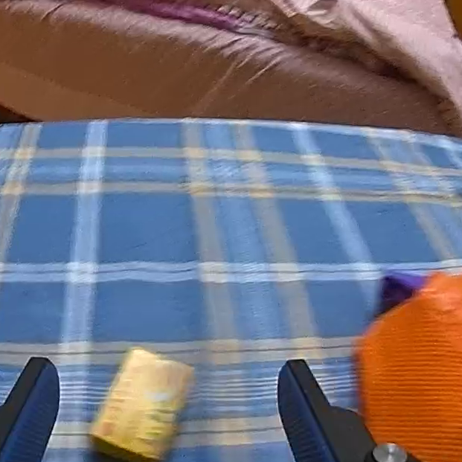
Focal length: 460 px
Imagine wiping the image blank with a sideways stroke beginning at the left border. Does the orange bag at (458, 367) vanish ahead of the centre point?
No.
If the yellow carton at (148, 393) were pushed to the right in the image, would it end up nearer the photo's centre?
Yes.
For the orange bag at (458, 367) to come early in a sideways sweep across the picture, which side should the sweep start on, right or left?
Right.
